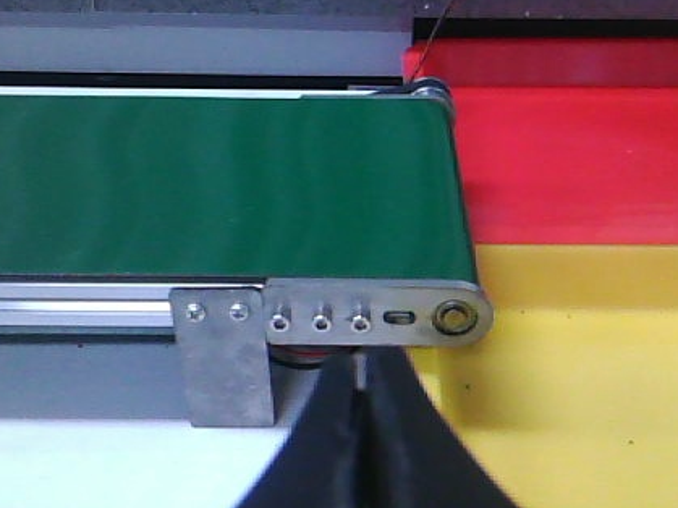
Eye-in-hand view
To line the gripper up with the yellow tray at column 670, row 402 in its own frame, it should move 122mm to the right and 121mm down.
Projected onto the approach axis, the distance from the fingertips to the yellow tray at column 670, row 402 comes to 178mm.
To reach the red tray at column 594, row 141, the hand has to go right.
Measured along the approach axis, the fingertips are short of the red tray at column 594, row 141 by 396mm.
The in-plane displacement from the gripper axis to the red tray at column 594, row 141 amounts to 146mm to the right and 76mm down.
